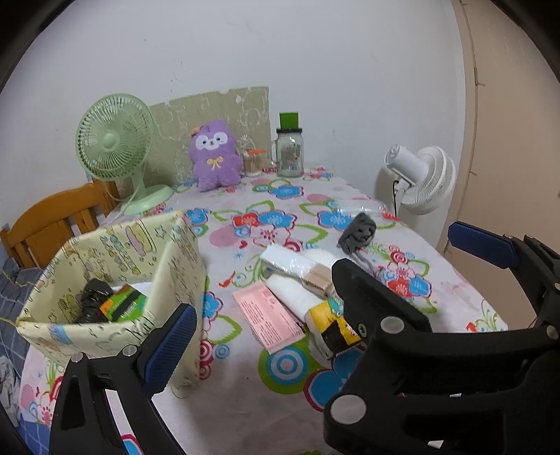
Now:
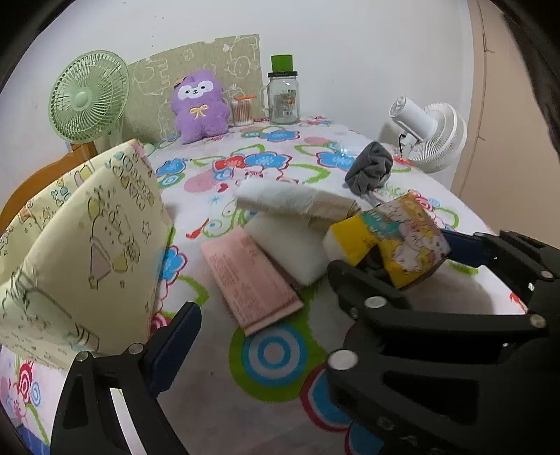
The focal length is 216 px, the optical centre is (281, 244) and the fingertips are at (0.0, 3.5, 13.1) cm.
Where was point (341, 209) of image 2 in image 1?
[327, 281]
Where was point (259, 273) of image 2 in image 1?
[276, 315]
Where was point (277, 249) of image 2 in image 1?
[288, 300]
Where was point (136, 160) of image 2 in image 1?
[186, 230]
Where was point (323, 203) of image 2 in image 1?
[317, 274]
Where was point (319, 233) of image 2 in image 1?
[314, 294]
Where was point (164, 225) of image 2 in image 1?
[203, 276]
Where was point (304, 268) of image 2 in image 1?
[306, 312]
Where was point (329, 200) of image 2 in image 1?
[321, 272]
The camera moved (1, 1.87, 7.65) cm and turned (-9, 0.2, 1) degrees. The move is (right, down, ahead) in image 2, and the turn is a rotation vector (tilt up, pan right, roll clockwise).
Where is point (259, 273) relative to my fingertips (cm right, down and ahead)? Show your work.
Same point in image 1: (276, 315)
Lens distortion: small
Without the rotation = (276, 315) rotated by (9, -0.2, -1) degrees = (276, 279)
Shift in x = 276 − 259 = 17 px
Pixels from centre = 276 − 281 = -5 px
Depth = (focal length × move right − pixels from centre × move ahead) / shift = (216 × 1 − (-5) × 7.65) / 17 = (216 − (-38.25)) / 17 = 254.25 / 17 = 15.0 cm
Right of the camera = (x − centre x) × depth / focal length = (259 − 281) × 15.0 / 216 = -1.5 cm
Down from the camera = (y − centre y) × depth / focal length = (273 − 244) × 15.0 / 216 = 2.0 cm
From the fingertips = (right, down, depth) − fingertips = (-1.5, 2.0, 15.0) − (0.0, 3.5, 13.1) = (-1.5, -1.5, 1.9) cm
Between the fingers? no
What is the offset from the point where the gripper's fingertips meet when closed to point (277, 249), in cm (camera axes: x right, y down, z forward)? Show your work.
Same point in image 1: (288, 300)
Lens distortion: too large to triangulate
Depth by eye ≈ 14.9 cm
Right of the camera = (x − centre x) × depth / focal length = (277 − 281) × 14.9 / 216 = -0.3 cm
Down from the camera = (y − centre y) × depth / focal length = (249 − 244) × 14.9 / 216 = 0.3 cm
From the fingertips = (right, down, depth) − fingertips = (-0.3, 0.3, 14.9) − (0.0, 3.5, 13.1) = (-0.3, -3.2, 1.8) cm
Between the fingers? no
